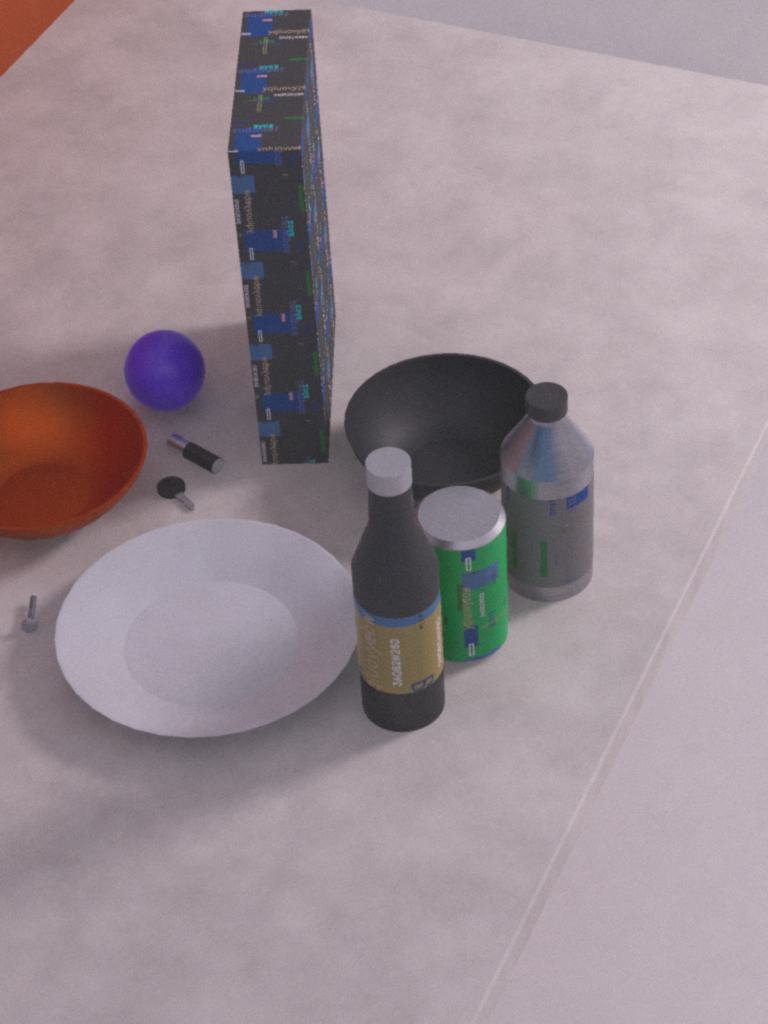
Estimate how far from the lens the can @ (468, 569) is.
1.74 m.
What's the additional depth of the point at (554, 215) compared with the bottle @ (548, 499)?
0.43 m.
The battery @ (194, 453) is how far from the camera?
1.98 m.
